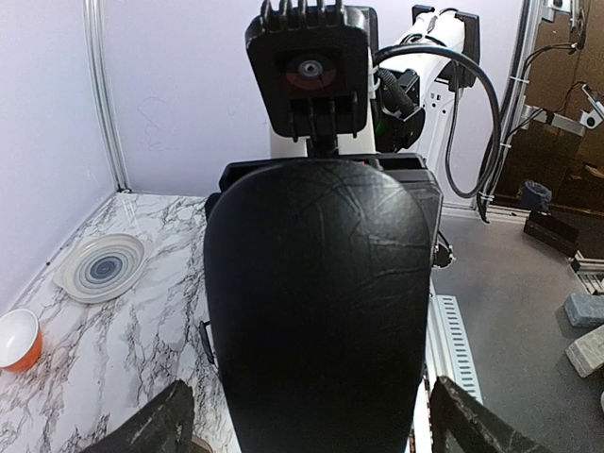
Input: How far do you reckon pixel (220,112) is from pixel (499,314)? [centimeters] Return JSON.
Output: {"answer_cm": 74.1}
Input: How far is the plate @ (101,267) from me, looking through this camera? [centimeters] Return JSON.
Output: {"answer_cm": 53.6}
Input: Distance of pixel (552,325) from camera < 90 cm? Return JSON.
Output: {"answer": true}
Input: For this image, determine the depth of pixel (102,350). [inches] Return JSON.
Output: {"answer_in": 15.9}
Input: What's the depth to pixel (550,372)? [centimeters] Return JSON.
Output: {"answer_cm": 38.9}
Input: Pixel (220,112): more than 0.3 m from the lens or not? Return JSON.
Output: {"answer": true}
